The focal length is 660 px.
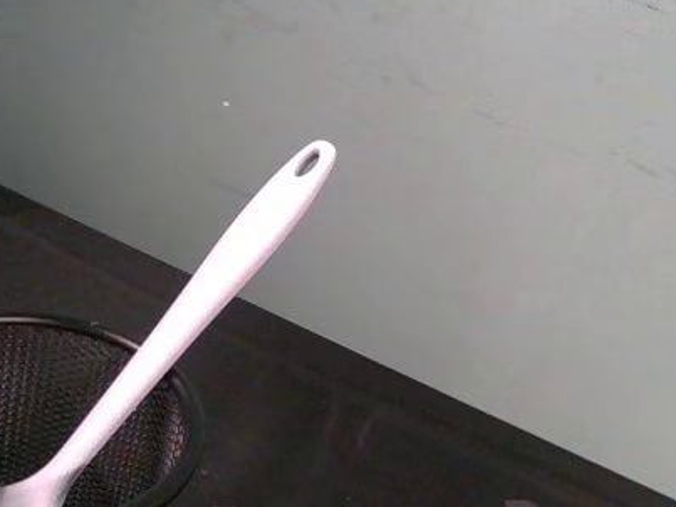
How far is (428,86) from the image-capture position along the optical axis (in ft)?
2.219

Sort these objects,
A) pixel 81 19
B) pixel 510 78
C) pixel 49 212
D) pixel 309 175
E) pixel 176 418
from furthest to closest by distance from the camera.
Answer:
pixel 81 19 > pixel 510 78 > pixel 49 212 > pixel 309 175 > pixel 176 418

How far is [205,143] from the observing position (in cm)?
76.8

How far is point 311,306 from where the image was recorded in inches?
31.31

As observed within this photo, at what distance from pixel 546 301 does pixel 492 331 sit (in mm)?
68

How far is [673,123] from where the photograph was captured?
2.045 feet

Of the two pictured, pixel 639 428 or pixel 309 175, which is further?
pixel 639 428

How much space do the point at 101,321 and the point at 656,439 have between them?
2.051 feet

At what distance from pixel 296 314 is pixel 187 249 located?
0.159 metres

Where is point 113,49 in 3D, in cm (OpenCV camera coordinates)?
(-25.9, -23.5, 76.4)

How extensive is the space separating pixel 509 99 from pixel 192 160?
14.28 inches

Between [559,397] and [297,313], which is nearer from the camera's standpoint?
[559,397]

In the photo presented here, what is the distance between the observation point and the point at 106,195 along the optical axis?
82.9 centimetres

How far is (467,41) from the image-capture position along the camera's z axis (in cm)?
65.3

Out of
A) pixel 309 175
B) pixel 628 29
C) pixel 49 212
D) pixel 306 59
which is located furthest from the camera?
pixel 306 59

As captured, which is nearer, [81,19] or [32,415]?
[32,415]

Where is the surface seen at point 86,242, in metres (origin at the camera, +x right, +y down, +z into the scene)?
(-0.171, -0.007, 0.445)

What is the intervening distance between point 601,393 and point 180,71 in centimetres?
59.2

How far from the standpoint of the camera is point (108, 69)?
2.536 ft

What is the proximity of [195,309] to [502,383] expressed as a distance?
630 millimetres

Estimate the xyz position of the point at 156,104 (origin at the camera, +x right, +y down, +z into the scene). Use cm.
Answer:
(-21.1, -17.2, 77.0)

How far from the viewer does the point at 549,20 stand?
626 millimetres

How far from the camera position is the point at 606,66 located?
624 mm
